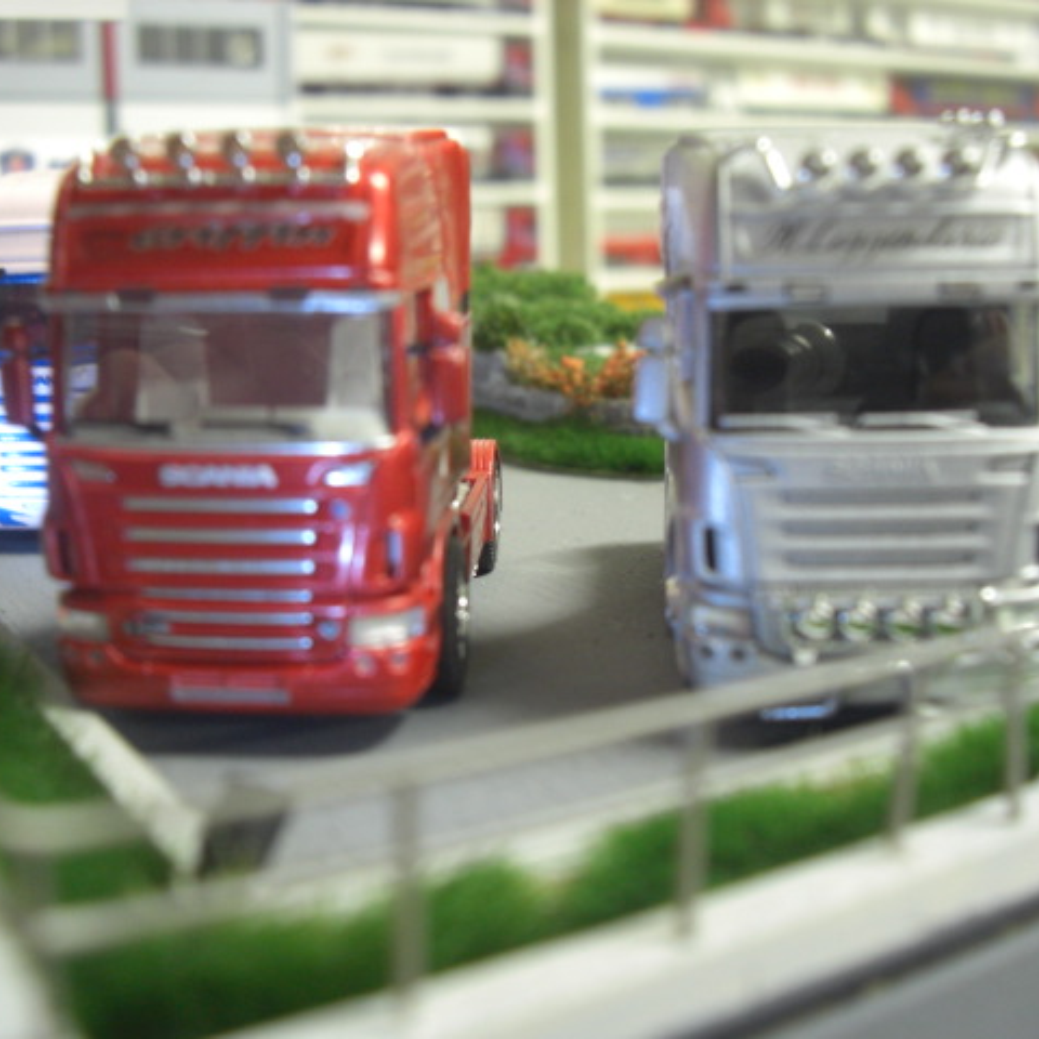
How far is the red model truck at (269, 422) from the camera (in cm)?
23.3
